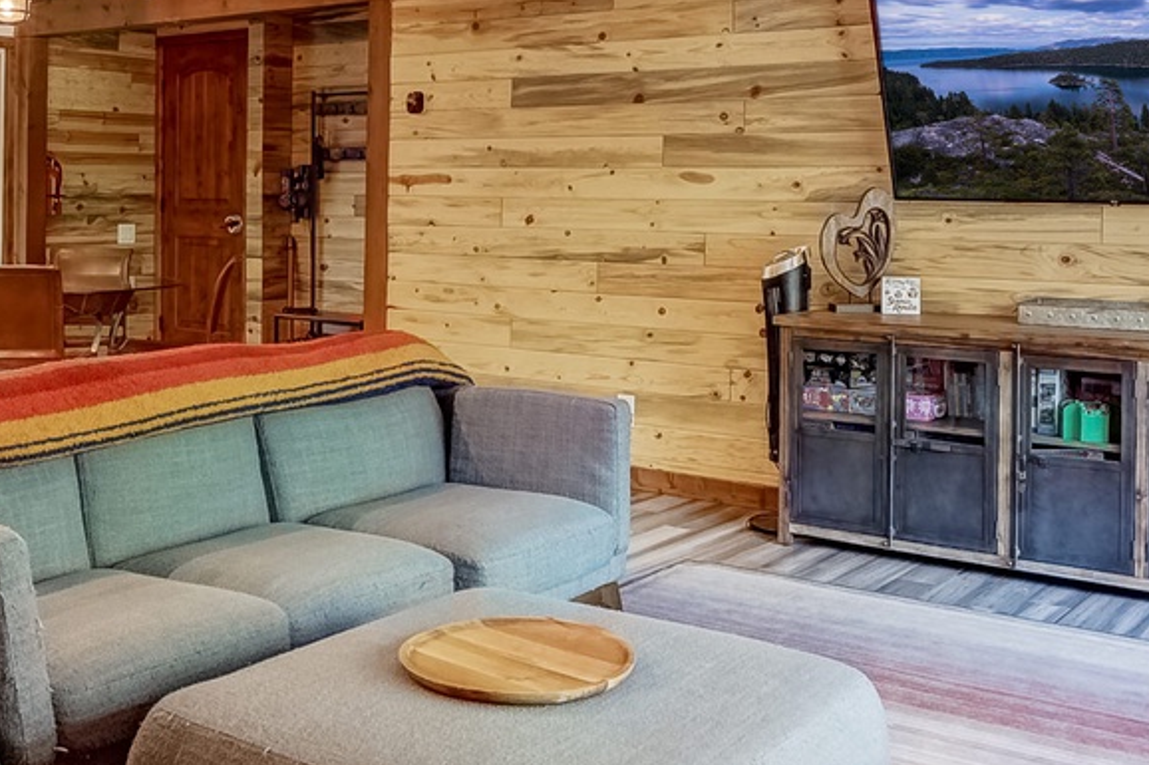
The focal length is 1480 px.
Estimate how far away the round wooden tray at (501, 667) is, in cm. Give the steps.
Edges: (398, 661), (633, 661)
Actual size ≈ 38.0 cm
Size in the image = 633 - 398 = 235 px
Distance from the camera = focal length · actual size / size in the image = 1480 · 38.0 / 235 = 239.3 cm
